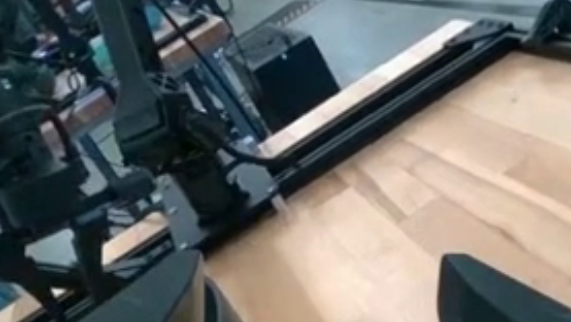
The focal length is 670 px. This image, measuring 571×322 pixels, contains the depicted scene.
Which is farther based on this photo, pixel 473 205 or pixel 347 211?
pixel 347 211

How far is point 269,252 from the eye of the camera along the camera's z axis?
2.111 feet

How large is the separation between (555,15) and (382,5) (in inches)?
156.64

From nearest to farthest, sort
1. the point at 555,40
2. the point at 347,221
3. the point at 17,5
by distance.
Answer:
the point at 17,5 → the point at 347,221 → the point at 555,40

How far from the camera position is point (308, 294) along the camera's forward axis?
0.554 metres

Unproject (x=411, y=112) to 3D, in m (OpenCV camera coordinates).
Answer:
(0.139, -0.053, 0.742)

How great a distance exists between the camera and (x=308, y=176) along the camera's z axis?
73.0 centimetres

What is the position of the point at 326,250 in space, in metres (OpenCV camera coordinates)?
(0.036, 0.080, 0.596)

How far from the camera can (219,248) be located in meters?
0.706

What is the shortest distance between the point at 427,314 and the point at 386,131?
313mm

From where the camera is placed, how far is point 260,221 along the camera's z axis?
27.95 inches

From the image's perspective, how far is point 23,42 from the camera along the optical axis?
20.65 inches

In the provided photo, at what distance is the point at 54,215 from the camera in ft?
1.643

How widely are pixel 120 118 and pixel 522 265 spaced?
1.300ft

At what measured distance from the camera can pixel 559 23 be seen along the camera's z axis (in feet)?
2.305

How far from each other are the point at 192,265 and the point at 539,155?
510 millimetres

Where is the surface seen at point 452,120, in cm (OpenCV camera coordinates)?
(17.0, -4.1, 68.6)

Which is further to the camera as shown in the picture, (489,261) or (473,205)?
(473,205)

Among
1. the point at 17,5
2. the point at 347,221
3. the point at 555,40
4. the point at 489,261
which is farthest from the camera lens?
the point at 555,40

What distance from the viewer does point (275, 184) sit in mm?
720

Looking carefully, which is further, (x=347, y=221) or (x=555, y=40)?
(x=555, y=40)

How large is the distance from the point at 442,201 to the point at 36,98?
0.342 m

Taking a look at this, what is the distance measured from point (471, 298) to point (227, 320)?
7.84 inches
